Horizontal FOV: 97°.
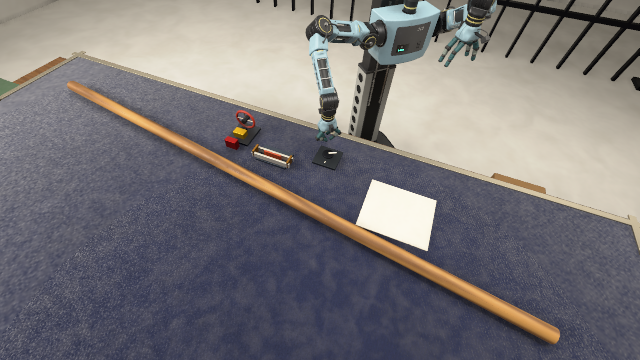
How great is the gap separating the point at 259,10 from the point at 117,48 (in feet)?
6.424

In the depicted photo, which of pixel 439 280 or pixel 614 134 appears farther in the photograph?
pixel 614 134

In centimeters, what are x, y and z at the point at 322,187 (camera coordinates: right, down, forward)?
(1.1, 3.4, 130.3)

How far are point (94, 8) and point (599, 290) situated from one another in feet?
19.455

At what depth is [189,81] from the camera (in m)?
3.079

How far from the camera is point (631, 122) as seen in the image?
115.21 inches

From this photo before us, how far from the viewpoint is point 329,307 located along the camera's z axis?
39.05 inches

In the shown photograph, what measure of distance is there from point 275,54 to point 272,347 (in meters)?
3.319

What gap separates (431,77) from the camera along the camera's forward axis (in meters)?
3.293

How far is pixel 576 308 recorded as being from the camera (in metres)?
1.020

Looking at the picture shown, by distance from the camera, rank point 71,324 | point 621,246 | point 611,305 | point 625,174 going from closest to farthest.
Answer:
point 71,324 < point 611,305 < point 621,246 < point 625,174

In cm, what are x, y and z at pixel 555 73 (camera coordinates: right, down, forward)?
(285.5, -129.1, 344.1)

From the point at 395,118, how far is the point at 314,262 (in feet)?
6.963

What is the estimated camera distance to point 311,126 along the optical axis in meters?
1.537

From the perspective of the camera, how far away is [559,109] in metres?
3.015

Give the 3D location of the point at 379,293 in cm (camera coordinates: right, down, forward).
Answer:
(21.5, 41.1, 102.7)

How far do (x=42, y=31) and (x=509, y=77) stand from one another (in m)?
5.809

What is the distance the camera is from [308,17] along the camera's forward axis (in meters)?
4.112

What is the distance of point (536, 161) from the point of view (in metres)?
2.545

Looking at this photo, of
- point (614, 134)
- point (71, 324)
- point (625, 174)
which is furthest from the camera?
point (614, 134)

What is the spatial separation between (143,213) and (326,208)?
0.769 metres

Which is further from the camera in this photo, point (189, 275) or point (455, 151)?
point (455, 151)

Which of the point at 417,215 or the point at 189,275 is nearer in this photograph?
the point at 189,275
